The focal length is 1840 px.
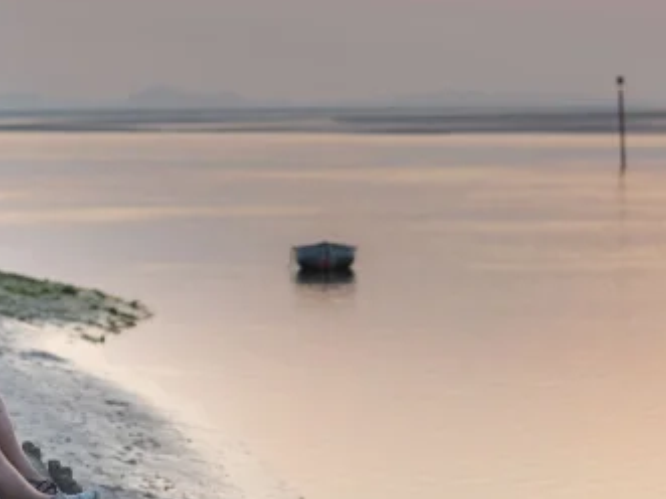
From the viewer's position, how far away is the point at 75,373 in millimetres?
32124

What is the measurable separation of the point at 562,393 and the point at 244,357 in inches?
306

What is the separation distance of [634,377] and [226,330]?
35.6ft

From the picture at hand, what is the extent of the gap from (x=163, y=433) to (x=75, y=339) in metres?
11.1

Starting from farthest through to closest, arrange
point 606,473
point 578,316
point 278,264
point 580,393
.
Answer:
1. point 278,264
2. point 578,316
3. point 580,393
4. point 606,473

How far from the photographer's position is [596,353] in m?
37.2

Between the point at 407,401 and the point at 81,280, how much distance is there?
78.5 ft

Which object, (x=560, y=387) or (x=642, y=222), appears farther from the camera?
(x=642, y=222)

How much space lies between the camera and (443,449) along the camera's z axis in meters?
26.1

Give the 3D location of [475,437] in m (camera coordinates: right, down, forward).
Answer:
(2.09, 2.76, 27.08)

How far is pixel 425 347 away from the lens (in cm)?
3786

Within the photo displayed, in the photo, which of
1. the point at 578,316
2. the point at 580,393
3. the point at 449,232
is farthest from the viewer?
the point at 449,232

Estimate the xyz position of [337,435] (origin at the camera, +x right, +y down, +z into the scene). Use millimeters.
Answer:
(60, 2761, 27438)

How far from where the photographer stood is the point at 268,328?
41658 millimetres

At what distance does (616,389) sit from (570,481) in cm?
866

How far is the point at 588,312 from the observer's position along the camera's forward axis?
44.9 meters

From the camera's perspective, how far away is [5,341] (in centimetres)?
3465

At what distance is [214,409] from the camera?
29.9m

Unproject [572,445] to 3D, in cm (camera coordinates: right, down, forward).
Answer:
(342, 280, 2637)

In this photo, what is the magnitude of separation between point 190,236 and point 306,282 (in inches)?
765

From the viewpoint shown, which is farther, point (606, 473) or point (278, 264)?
point (278, 264)

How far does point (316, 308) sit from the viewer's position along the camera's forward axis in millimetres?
45204

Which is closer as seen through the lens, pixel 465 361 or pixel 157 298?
pixel 465 361
